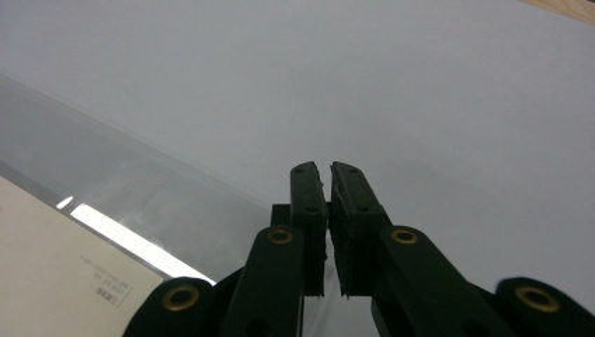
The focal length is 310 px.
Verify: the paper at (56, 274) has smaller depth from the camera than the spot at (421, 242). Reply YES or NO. NO
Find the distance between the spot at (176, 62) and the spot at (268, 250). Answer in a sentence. The 3D distance between the spot at (176, 62) and the spot at (268, 250) comes to 17.6 cm.
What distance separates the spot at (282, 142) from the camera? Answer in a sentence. From the lens, the spot at (282, 142) is about 17.8 cm away.
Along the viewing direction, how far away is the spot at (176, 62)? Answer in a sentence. Measured from the camera, the spot at (176, 62) is 20.0 cm away.
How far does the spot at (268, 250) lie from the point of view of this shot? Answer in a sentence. In camera coordinates, the spot at (268, 250) has a depth of 6.6 cm.
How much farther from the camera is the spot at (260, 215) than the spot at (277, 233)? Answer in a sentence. Compared with the spot at (277, 233), the spot at (260, 215) is farther from the lens by 8.8 cm.
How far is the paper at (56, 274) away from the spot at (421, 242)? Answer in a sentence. The 3D distance between the paper at (56, 274) and the spot at (421, 242) comes to 17.0 cm.
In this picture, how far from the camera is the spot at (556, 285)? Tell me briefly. The depth of the spot at (556, 285) is 14.8 cm.
